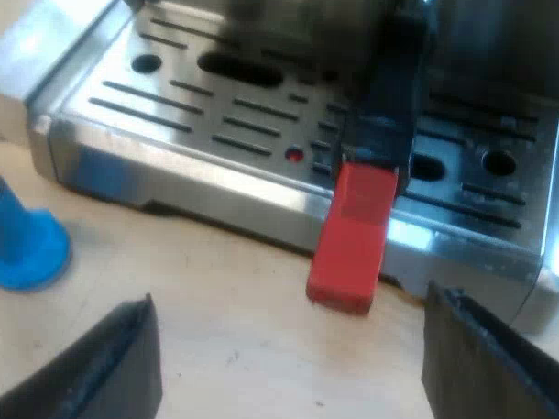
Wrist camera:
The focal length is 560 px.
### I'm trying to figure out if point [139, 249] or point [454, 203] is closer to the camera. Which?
Measured from the camera, the closer of point [139, 249] and point [454, 203] is point [454, 203].

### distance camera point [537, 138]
In this image, the depth of point [537, 138] is roughly 33.0cm.

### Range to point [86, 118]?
Seen from the camera, point [86, 118] lies at a depth of 33.7cm.

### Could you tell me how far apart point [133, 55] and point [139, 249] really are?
The vector from point [133, 55] to point [139, 249] has a length of 12.7cm.

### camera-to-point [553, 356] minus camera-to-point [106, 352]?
With point [106, 352] set to zero depth, point [553, 356] sits at 22.4cm.

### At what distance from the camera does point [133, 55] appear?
Along the camera's viewing axis, point [133, 55] is 37.1cm out.

